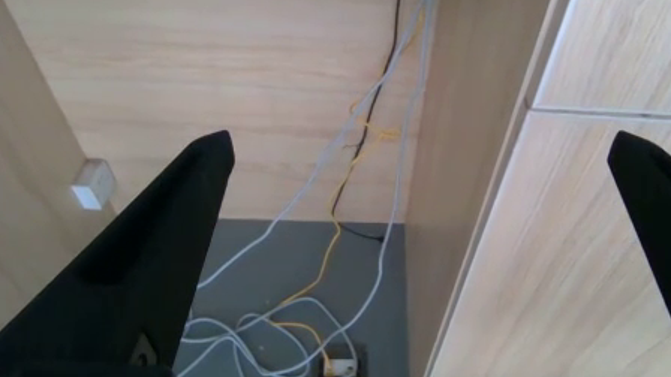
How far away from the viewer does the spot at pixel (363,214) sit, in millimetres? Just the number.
1292

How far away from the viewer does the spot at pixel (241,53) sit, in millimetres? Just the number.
972

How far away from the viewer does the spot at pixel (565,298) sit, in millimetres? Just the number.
519

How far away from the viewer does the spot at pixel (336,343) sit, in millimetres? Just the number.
1141

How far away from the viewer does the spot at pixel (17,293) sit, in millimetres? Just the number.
1055

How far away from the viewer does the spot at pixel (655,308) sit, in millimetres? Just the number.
519

